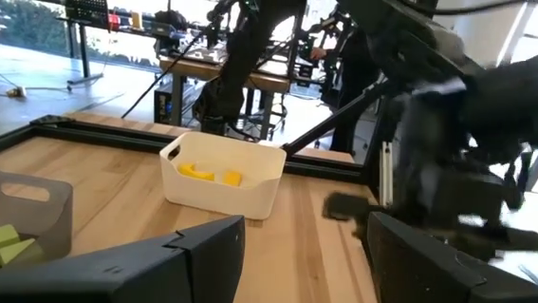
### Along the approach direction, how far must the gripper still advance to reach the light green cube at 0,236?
Approximately 18.7 centimeters.

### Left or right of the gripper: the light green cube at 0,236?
Left.

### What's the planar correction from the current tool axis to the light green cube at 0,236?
31.0 centimeters left, then 12.0 centimeters down.

